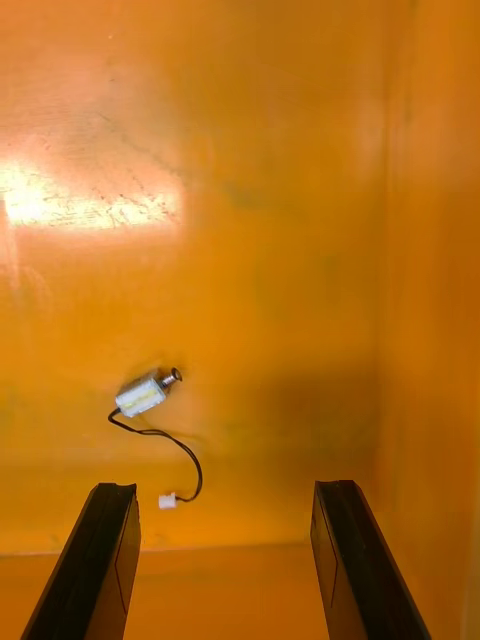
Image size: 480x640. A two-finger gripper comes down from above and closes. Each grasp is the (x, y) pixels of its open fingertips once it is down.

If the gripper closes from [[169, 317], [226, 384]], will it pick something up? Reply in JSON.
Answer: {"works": false, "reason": "misses"}

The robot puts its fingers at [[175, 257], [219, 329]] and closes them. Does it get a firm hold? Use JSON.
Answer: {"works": false, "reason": "misses"}

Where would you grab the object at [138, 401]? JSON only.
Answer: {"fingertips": [[129, 354], [173, 416]]}

